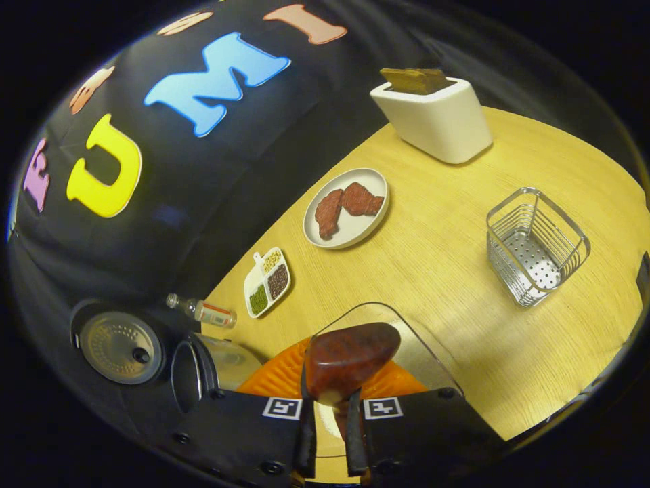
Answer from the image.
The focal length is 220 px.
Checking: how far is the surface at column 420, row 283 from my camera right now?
approximately 26.9 centimetres
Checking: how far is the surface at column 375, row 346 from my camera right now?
approximately 7.0 centimetres
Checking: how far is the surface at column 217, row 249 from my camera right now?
approximately 62.6 centimetres
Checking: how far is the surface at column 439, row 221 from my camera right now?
approximately 29.4 centimetres
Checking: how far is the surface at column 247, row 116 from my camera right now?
approximately 44.6 centimetres
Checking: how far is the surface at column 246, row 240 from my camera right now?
approximately 64.8 centimetres
